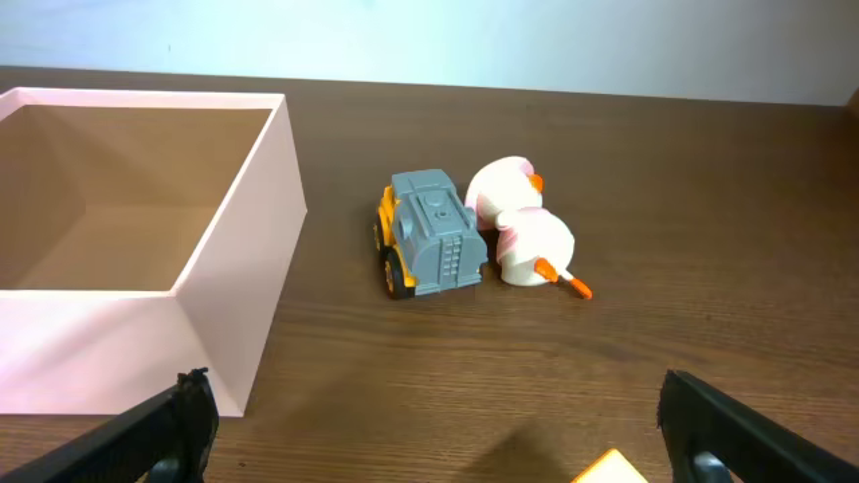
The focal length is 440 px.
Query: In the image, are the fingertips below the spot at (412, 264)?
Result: Yes.
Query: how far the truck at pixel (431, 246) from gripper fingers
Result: 16.3 centimetres.
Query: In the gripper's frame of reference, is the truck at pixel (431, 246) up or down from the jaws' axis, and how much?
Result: 3.8 centimetres down.
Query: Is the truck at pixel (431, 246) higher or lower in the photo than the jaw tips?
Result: Higher.
